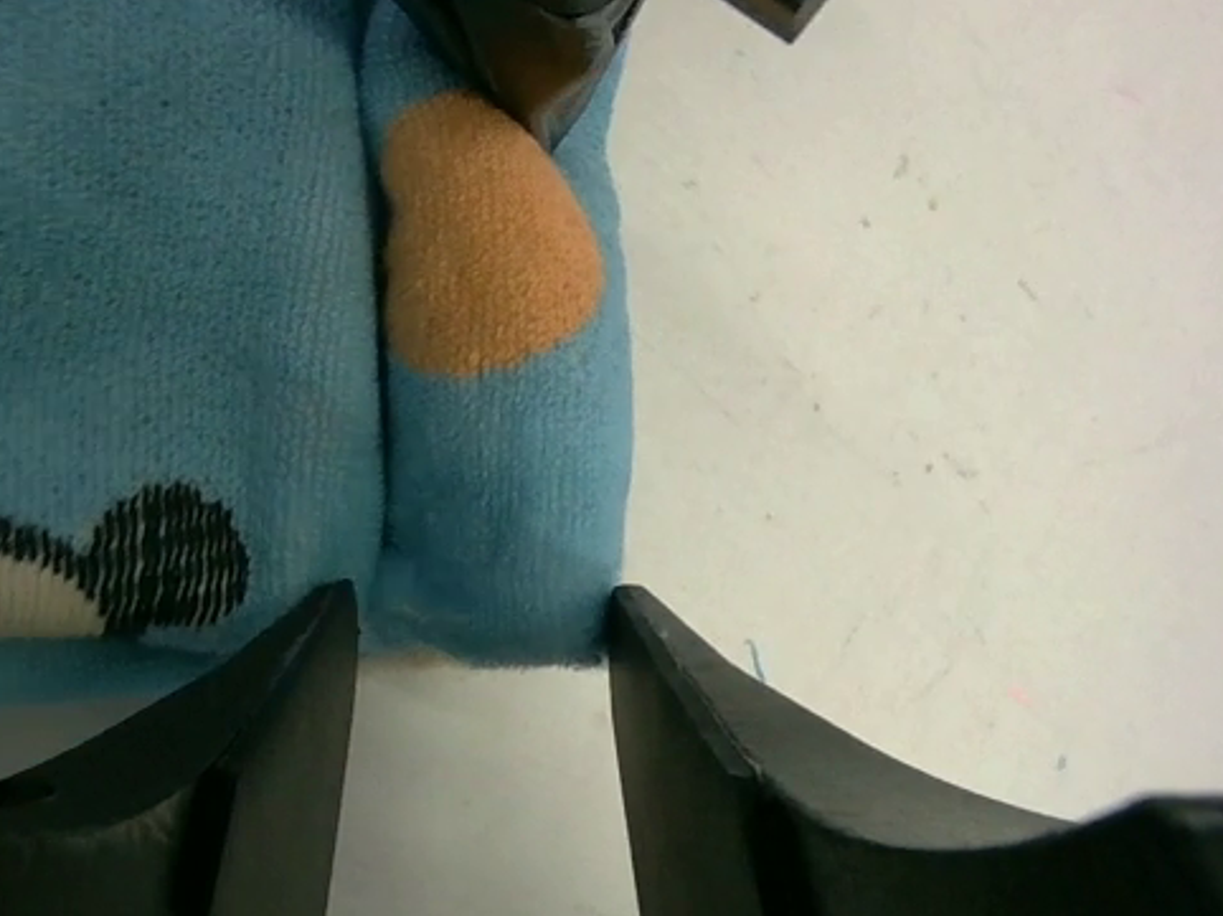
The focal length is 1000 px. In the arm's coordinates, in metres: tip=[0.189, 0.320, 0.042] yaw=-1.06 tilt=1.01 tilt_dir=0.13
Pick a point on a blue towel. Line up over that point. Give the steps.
Blue towel: at (117, 303)
Where the gripper would land: (480, 610)
Error right in the image ≈ -0.049 m
Error up in the image ≈ 0.043 m
Image right, in the arm's axes = (cos(yaw), sin(yaw)) = (cos(-1.06), sin(-1.06)) = (0.489, -0.872)
Image up, in the arm's axes = (-sin(yaw), cos(yaw)) = (0.872, 0.489)
Move = error right × image right + error up × image up = -0.049 × (0.489, -0.872) + 0.043 × (0.872, 0.489) = (0.014, 0.064) m
Target = tip + move = (0.189, 0.320) + (0.014, 0.064) = (0.203, 0.384) m
Length of the move = √(0.014² + 0.064²) = 0.066 m
Lined up before moving (within 0.02 m)? 0.066 ≥ 0.02, so no
